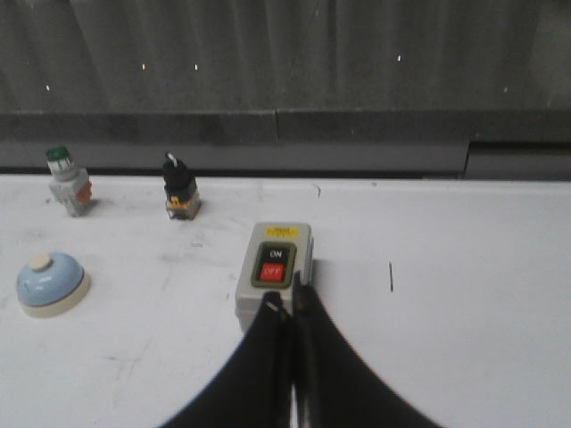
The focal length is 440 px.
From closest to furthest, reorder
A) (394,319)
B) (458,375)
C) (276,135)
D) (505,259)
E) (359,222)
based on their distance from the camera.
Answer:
(458,375), (394,319), (505,259), (359,222), (276,135)

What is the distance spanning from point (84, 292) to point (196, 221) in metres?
0.14

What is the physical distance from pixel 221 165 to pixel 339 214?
6.93 inches

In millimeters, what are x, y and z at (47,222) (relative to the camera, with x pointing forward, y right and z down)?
(531, -281, 22)

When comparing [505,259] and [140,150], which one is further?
[140,150]

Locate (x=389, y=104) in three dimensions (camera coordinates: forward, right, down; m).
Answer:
(0.493, 0.119, -0.111)

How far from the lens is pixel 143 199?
554mm

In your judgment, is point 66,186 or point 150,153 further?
point 150,153

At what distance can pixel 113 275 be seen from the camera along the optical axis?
450mm

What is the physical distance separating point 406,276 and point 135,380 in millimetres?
254

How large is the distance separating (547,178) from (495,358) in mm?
277

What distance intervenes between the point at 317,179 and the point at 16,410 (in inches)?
15.03

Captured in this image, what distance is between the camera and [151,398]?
0.34 m

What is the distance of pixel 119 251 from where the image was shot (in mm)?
477

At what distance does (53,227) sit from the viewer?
1.711 ft

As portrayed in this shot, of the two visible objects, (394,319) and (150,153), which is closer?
(394,319)

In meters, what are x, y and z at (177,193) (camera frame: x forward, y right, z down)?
(0.493, -0.117, -0.012)

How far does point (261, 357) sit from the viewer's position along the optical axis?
7.9 cm

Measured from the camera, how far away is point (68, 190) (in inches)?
19.93

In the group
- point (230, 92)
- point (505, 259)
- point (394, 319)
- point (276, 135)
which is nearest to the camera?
point (394, 319)

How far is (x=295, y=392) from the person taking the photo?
97 millimetres

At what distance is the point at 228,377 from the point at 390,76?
51.5cm

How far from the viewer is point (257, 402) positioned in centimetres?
6.6
